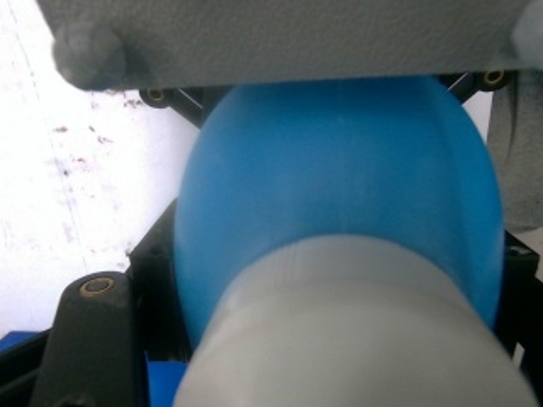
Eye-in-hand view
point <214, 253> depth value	8.3 centimeters.
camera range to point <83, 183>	27.4 centimeters.
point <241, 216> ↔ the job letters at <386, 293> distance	No job letters in view.
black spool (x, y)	Black spool not found.
